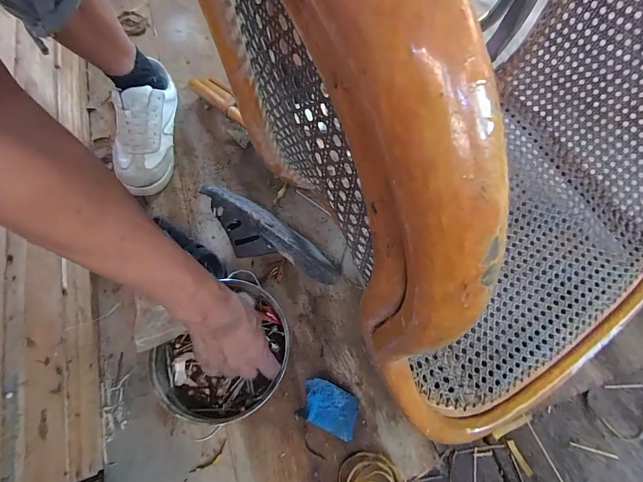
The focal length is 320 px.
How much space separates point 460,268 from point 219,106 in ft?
1.963

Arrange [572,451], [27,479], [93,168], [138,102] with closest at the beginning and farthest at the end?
[93,168]
[27,479]
[572,451]
[138,102]

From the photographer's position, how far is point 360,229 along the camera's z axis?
23.7cm

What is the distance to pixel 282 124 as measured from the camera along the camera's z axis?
31.2 cm

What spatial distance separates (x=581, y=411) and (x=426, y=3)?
59.1 centimetres

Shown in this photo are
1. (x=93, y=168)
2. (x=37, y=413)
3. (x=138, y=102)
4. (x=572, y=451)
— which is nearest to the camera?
(x=93, y=168)

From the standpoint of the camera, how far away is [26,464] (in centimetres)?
26.5

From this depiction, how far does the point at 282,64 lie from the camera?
0.201m

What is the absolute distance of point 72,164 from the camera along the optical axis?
0.704ft

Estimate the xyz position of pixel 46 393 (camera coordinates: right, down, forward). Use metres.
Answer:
(-0.269, 0.149, 0.310)

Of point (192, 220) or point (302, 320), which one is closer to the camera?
point (302, 320)

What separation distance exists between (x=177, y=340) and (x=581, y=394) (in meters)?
0.573

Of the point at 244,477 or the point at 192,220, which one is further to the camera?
the point at 192,220

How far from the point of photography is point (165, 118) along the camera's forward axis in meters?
0.563

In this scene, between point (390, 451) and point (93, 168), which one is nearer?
point (93, 168)

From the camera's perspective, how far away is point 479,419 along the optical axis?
1.257 ft

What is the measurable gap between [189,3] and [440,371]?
100.8 centimetres

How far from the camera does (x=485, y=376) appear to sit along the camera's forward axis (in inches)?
15.84

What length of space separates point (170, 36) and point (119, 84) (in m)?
0.327

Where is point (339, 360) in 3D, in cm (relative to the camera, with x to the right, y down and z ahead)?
(2.5, 17.1, 45.2)

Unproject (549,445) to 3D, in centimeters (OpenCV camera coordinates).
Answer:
(30.3, 27.1, 42.0)

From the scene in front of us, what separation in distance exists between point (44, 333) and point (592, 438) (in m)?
0.693

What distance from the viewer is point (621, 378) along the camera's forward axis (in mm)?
452
